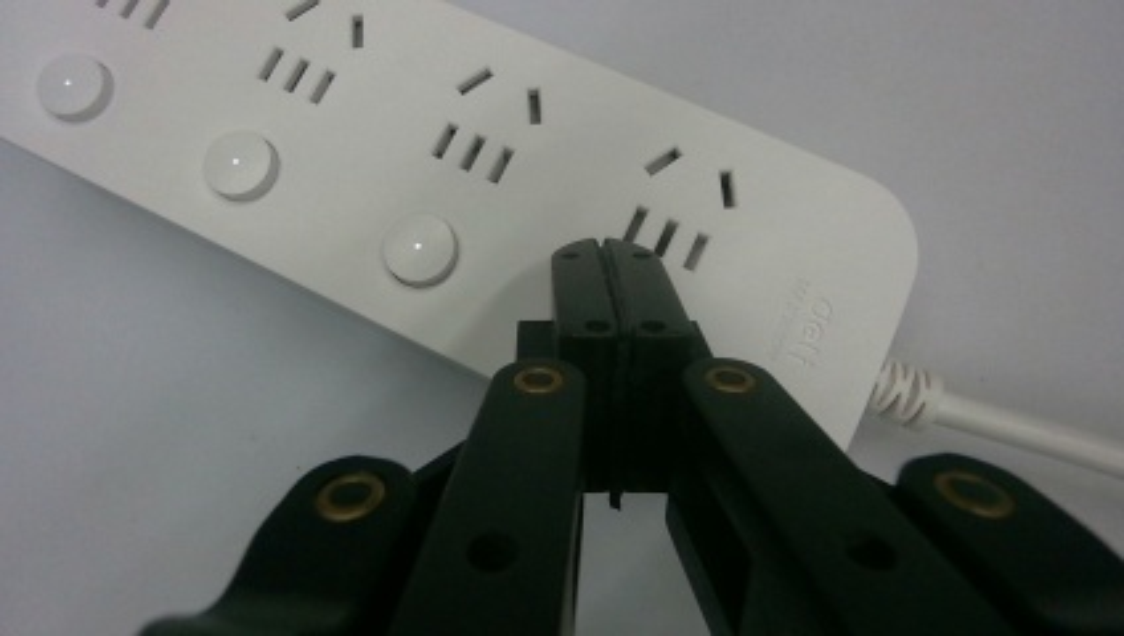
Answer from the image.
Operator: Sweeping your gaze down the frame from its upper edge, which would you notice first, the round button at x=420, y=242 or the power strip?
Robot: The power strip.
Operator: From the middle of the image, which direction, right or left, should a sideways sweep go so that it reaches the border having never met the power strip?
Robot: Right.
